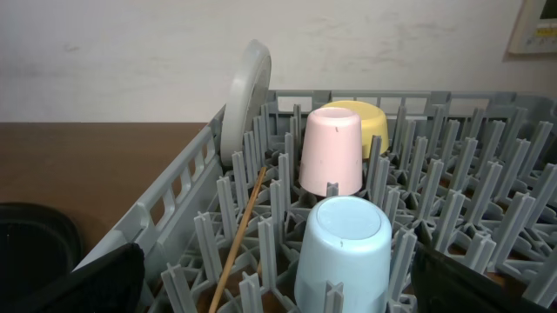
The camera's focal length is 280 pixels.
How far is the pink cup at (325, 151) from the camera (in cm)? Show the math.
Actual size: about 6.3 cm
Opposite edges: (302, 151), (360, 151)
Size in pixels = 360 - 302 = 58 px
Depth = focal length * actual size / size in pixels = 280 * 6.3 / 58 = 30.4 cm
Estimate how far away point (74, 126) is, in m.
0.675
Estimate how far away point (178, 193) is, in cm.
32.8
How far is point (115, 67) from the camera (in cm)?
61.4
